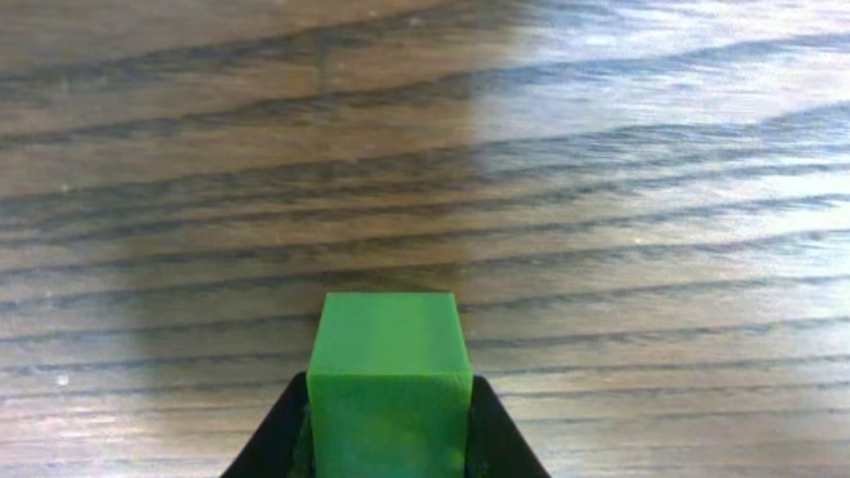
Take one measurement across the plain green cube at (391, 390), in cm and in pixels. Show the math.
Physical size ≈ 2.6 cm
Endpoints: (309, 389), (469, 391)
Size in the image = √((469 - 309)² + (391 - 389)²) = 160 px
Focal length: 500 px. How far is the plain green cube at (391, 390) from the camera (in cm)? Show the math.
Depth = focal length · physical size / size in the image = 500 · 2.6 / 160 = 8.1 cm
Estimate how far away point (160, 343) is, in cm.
10.7
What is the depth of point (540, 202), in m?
0.095
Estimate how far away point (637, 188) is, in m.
0.094
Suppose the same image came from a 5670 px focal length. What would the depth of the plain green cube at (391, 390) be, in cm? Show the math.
Depth = focal length · physical size / size in the image = 5670 · 2.6 / 160 = 92.1 cm
